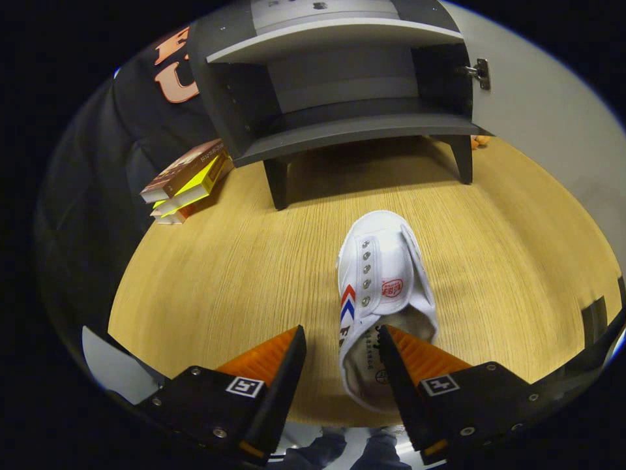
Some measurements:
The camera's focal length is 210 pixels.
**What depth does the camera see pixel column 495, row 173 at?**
Depth: 27.6 centimetres.

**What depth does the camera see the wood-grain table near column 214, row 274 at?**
Depth: 28.5 centimetres.

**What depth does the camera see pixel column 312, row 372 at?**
Depth: 16.2 centimetres.

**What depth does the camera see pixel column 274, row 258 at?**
Depth: 27.2 centimetres.

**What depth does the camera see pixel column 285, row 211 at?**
Depth: 33.4 centimetres.

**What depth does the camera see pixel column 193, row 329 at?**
Depth: 23.0 centimetres.

